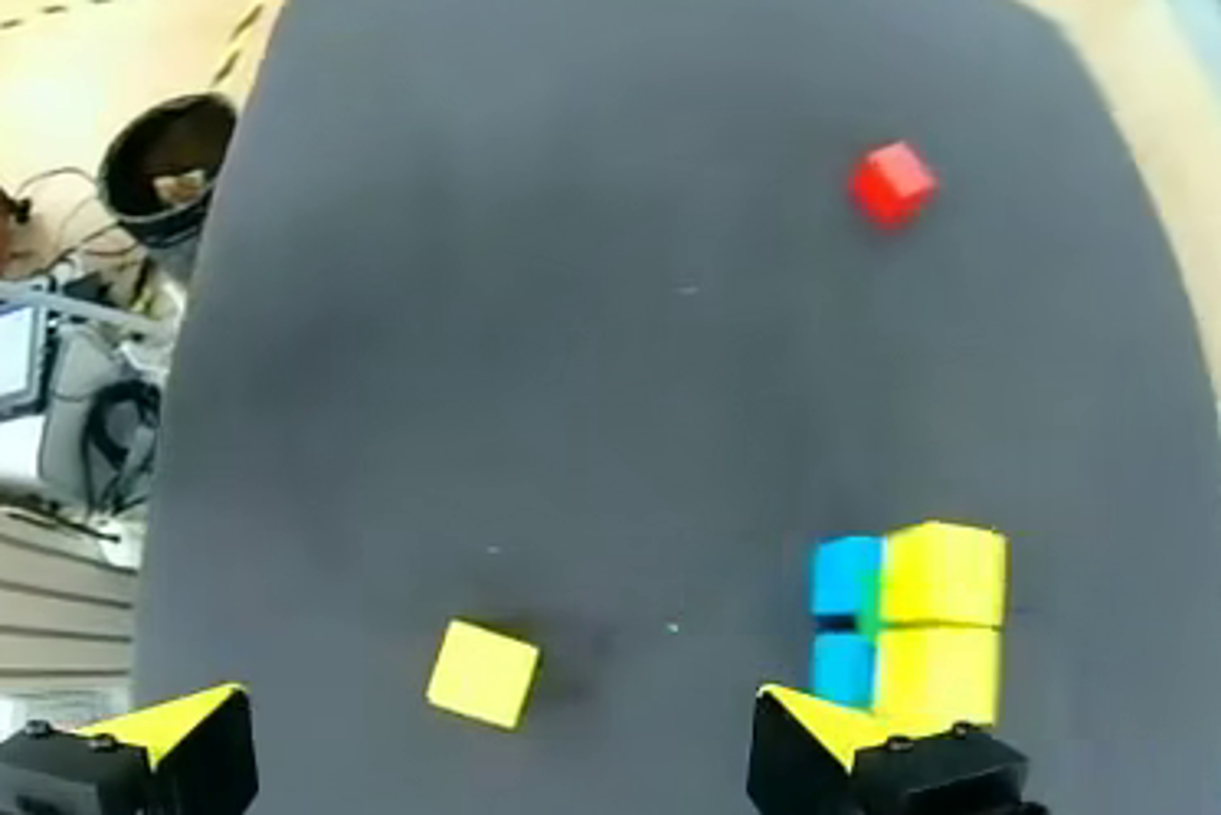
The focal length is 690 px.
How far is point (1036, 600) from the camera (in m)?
0.27
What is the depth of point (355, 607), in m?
0.27
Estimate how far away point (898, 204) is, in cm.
30.9
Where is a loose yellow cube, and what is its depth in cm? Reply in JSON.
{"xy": [482, 672], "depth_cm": 23.0}
